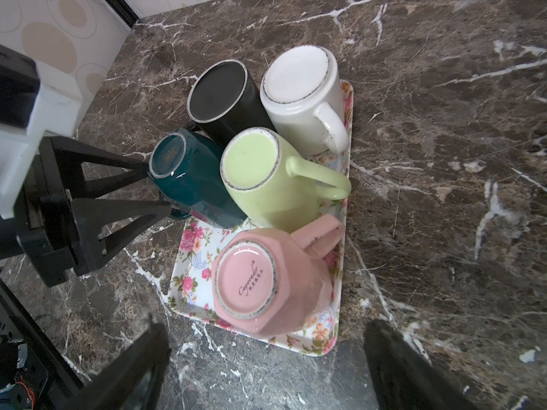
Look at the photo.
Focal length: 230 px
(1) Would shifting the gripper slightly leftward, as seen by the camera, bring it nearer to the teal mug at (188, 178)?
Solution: yes
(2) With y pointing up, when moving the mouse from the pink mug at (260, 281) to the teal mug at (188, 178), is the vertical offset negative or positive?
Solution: positive
